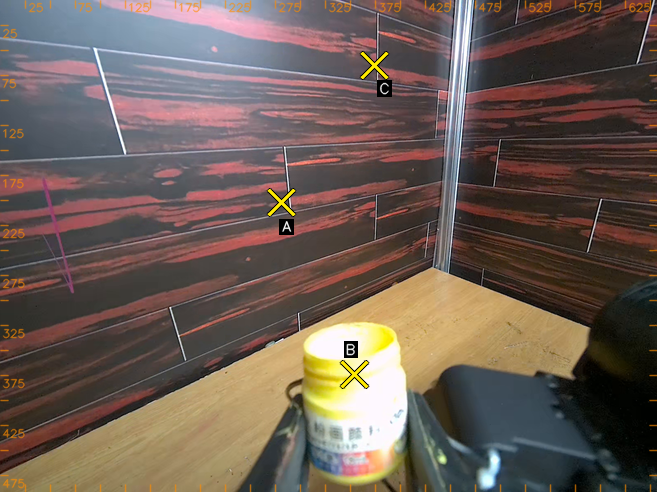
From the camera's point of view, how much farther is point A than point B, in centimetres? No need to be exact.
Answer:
45cm.
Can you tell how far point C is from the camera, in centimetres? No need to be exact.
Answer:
56cm.
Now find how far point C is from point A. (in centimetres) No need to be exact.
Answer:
33cm.
